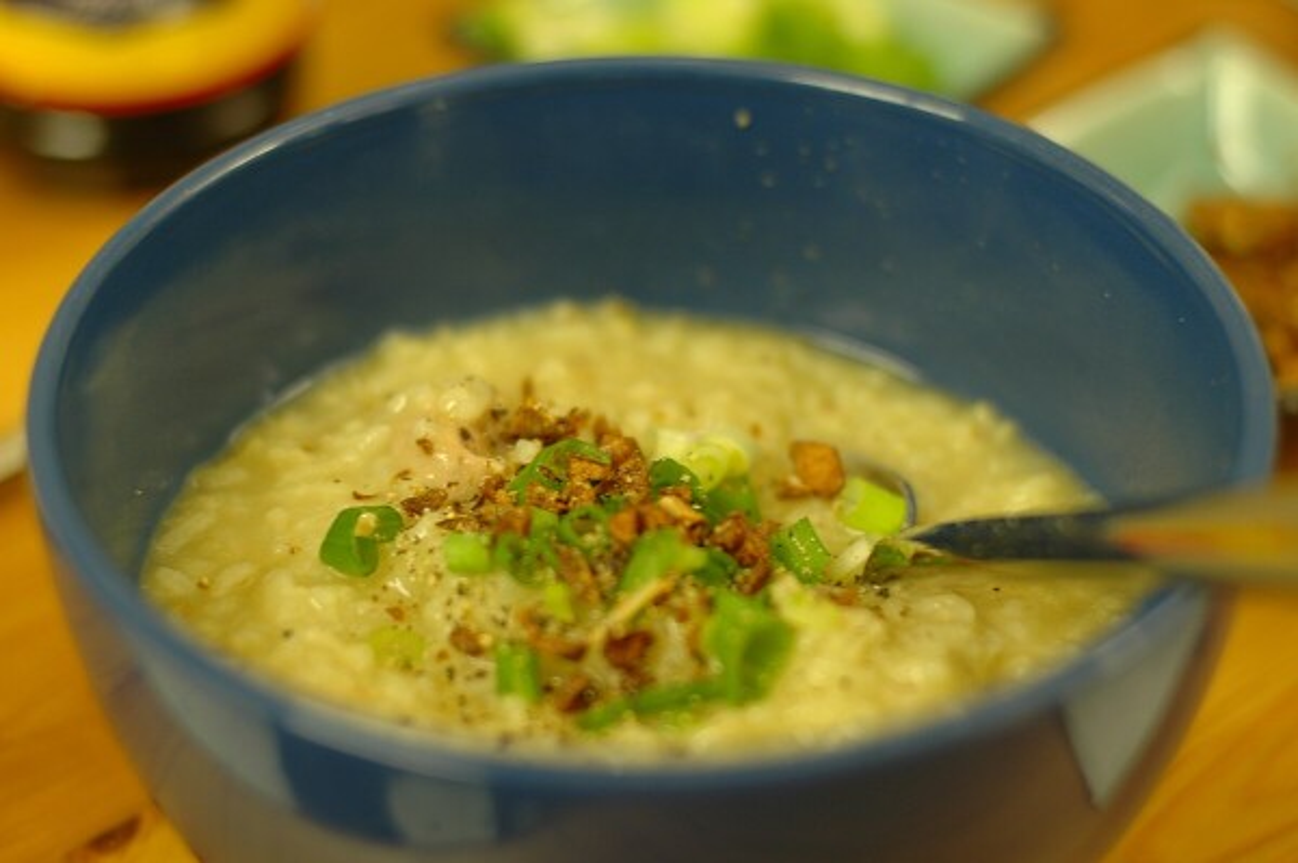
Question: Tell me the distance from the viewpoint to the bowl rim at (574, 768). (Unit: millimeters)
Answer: Approx. 268 millimeters.

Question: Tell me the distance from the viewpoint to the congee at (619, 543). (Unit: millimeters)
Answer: Approx. 332 millimeters.

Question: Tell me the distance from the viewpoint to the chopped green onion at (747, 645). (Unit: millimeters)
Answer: Approx. 319 millimeters.

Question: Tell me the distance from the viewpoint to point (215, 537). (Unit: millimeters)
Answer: Approx. 361 millimeters.

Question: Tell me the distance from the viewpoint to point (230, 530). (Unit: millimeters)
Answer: Approx. 363 millimeters.

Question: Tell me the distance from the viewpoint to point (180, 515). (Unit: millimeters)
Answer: Approx. 368 millimeters.

